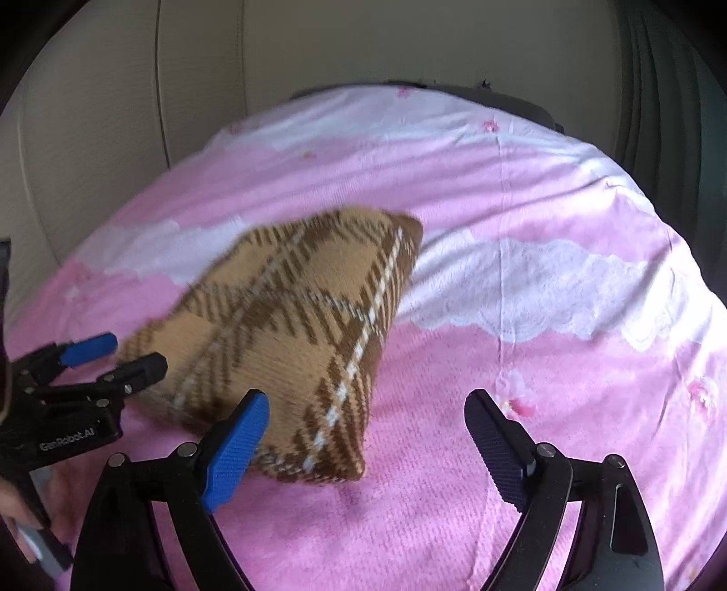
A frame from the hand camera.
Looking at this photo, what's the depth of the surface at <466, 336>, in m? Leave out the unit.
0.223
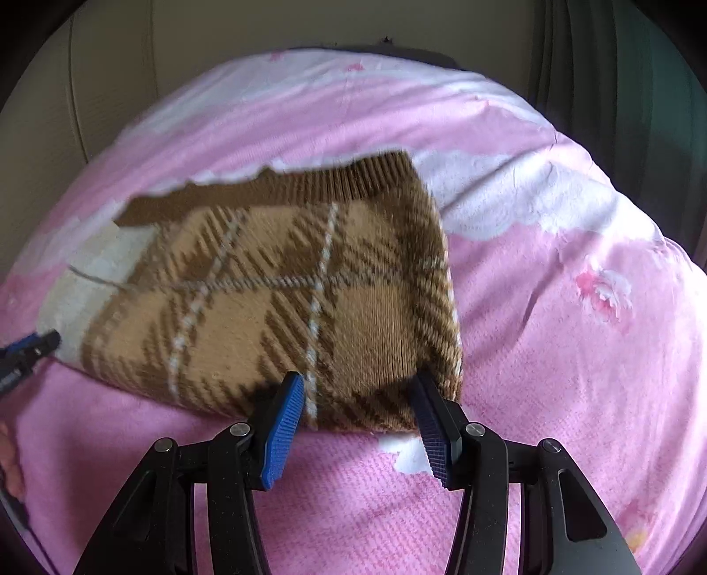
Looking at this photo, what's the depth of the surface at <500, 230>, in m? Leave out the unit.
0.199
